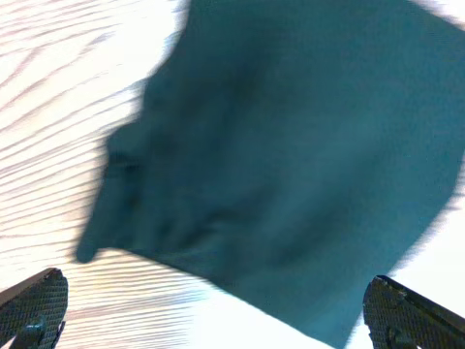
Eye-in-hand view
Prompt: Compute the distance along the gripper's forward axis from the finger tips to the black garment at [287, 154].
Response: ~0.13 meters

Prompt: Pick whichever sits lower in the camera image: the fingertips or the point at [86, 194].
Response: The fingertips

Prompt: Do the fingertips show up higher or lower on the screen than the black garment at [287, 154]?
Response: Lower

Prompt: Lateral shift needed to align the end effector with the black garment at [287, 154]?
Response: Right 0.05 meters

